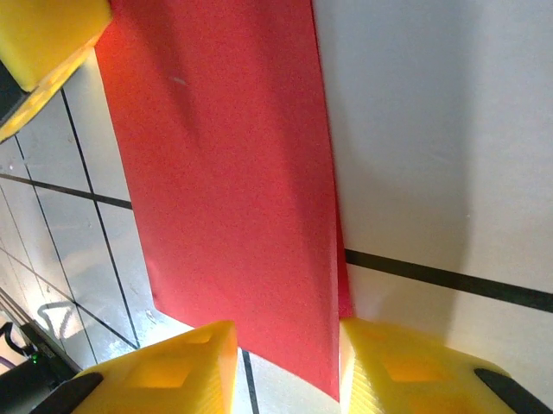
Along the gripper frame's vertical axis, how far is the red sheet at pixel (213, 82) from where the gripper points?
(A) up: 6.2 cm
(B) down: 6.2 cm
(A) up: 6.2 cm
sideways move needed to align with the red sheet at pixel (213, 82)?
Left: 2.0 cm.
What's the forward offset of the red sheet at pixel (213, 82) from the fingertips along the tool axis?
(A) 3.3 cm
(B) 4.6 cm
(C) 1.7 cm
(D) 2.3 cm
(A) 3.3 cm
